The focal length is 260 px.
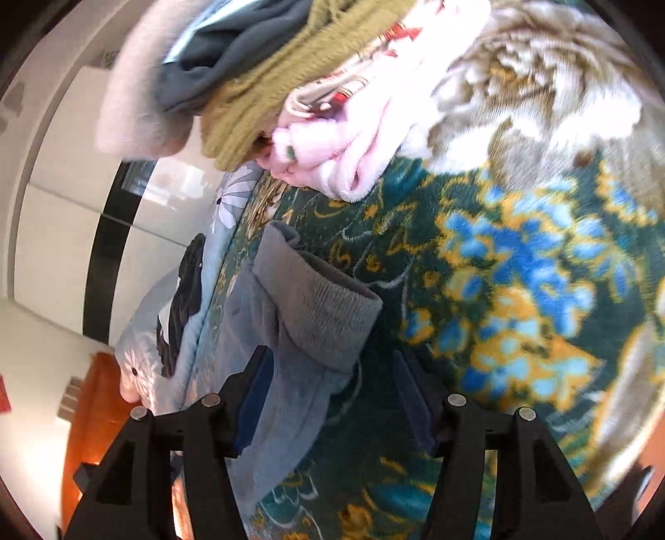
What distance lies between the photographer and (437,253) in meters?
0.117

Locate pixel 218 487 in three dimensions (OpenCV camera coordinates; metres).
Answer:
(-0.027, 0.049, 0.043)

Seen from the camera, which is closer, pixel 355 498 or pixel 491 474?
pixel 491 474

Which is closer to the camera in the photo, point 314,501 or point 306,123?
point 314,501

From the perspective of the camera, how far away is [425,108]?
0.143m

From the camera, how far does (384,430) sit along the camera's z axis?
110 mm

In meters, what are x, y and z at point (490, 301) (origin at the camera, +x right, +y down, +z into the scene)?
(0.065, 0.006, 0.089)

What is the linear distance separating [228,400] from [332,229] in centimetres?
15.2

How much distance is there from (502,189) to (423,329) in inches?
3.04

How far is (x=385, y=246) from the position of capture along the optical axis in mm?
147

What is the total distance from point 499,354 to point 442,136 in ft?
0.425

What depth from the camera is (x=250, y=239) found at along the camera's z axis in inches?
15.90

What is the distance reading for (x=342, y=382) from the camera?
0.440 ft

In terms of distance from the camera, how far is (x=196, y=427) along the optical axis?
0.061 m

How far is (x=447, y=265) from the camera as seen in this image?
0.111 meters

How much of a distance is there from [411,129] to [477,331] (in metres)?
0.145

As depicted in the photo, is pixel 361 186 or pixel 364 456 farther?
pixel 361 186

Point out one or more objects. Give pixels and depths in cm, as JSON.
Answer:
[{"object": "blanket", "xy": [520, 270], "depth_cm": 8.2}]
